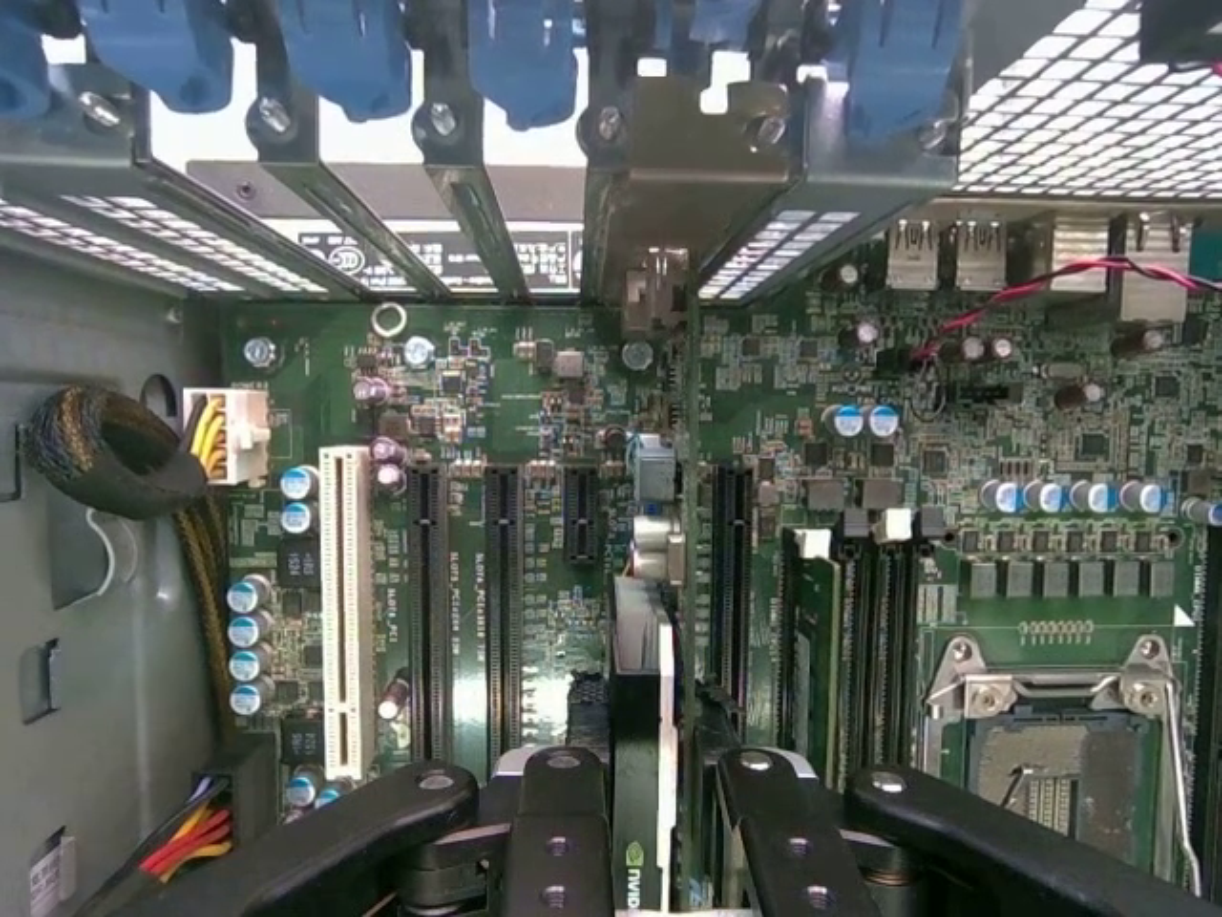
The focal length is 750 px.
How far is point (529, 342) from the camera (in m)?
0.202
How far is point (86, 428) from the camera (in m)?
0.139
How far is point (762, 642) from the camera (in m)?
0.208
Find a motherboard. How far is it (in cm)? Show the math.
Pixel: (948, 577)
Edge pixels: (231, 541), (1203, 590)
Size in the image = sqrt((1203 - 231)^2 + (590 - 541)^2) = 973 px
True size: about 27.4 cm
Distance from the camera = focal length * true size / size in the image = 750 * 27.4 / 973 = 21.1 cm
